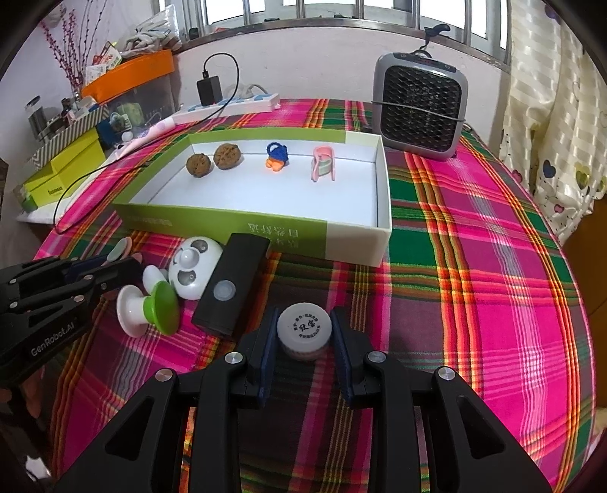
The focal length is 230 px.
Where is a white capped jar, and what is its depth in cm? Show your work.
Position in the image: (305, 327)
Edge pixels: (304, 302), (304, 359)
Size in pixels = 359 − 302 = 57 px
Physical size ≈ 2.8 cm
Distance from the camera = focal length × physical size / size in pixels = 230 × 2.8 / 57 = 11.3 cm
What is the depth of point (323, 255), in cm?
15.3
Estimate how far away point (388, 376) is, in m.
0.066
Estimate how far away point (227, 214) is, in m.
0.141
